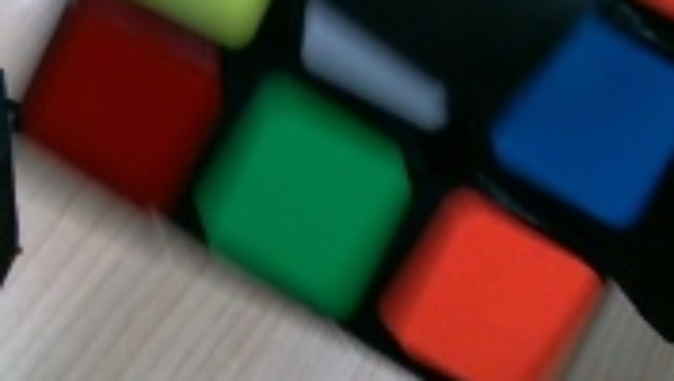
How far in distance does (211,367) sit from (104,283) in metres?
0.041

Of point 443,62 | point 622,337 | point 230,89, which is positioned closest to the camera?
point 443,62

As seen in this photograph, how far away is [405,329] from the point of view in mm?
100

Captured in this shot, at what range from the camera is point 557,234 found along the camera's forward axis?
9.7 centimetres

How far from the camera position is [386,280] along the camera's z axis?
3.85 inches

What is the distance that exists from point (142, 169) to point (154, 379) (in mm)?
104

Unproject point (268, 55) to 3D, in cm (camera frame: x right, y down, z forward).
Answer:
(-0.8, -1.5, 8.8)

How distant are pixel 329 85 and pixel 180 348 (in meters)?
0.119

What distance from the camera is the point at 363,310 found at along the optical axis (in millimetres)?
100

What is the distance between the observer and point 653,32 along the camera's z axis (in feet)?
0.298

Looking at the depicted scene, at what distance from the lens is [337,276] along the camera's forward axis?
0.320 feet

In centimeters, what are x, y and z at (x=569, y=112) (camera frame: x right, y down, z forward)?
(2.4, -0.9, 9.2)

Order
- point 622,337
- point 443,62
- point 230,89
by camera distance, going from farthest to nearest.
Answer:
point 622,337
point 230,89
point 443,62

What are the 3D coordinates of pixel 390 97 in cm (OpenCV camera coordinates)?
(0.5, -1.0, 8.9)

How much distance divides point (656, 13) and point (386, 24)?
37 mm

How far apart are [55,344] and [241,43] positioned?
0.135 meters

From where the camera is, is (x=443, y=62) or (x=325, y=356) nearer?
(x=443, y=62)

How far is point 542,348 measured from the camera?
0.331ft

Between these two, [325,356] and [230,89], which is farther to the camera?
[325,356]

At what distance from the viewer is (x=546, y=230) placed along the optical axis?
0.317 ft

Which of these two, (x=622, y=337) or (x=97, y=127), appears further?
(x=622, y=337)

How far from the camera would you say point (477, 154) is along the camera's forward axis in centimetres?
9.3
